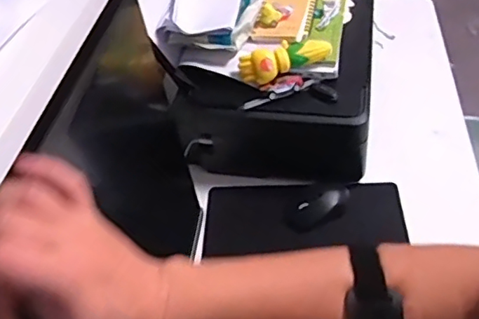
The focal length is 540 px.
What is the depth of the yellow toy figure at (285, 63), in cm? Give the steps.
Opposite edges: (238, 69), (330, 56)
Actual size: about 13.7 cm
Apparent size = sqrt((330 - 238)^2 + (69 - 56)^2) = 93 px
Distance from the camera = focal length * actual size / apparent size = 540 * 13.7 / 93 = 79.5 cm
